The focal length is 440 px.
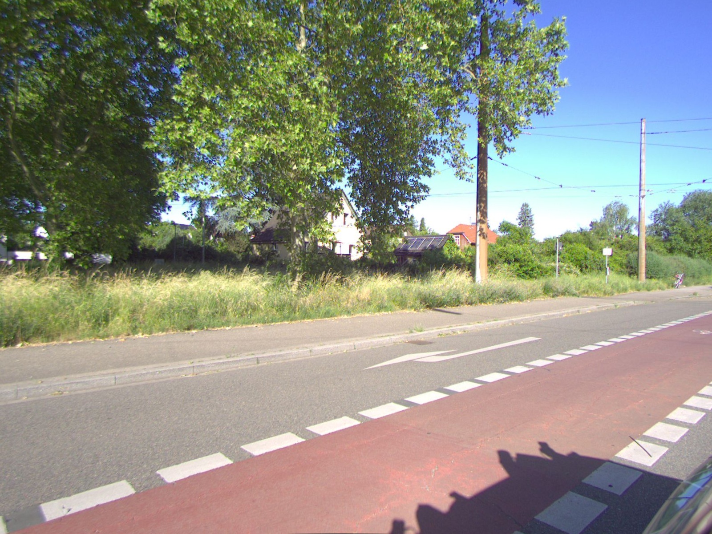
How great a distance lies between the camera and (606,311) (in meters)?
14.7

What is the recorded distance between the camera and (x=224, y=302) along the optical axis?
32.2ft

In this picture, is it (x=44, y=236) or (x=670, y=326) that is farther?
(x=44, y=236)

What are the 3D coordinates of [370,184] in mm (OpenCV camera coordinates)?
(637, -3531, 19614)

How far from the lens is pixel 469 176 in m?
15.5

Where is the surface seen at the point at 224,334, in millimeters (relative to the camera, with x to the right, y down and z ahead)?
(-2469, 1209, 8212)

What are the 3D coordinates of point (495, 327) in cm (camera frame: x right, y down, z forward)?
(336, 140, 1078)

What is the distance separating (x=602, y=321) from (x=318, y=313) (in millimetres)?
7590

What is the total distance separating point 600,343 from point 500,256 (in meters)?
19.1

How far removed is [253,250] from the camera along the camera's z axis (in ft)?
149

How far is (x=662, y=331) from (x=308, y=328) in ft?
27.0

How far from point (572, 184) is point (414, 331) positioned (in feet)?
56.6

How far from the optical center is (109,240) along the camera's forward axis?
17960mm

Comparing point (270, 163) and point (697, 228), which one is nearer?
point (270, 163)

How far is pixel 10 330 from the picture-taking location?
6.82 m

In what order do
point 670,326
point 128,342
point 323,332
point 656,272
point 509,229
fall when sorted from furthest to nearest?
point 509,229, point 656,272, point 670,326, point 323,332, point 128,342

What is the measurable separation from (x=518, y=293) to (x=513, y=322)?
5296 millimetres

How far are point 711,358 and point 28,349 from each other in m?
10.8

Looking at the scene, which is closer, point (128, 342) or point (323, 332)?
point (128, 342)

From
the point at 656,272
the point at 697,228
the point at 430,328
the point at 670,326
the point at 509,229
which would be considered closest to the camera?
the point at 430,328

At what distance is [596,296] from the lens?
64.3 ft

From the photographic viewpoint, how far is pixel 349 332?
8840 millimetres

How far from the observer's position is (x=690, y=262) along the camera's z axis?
36.5m
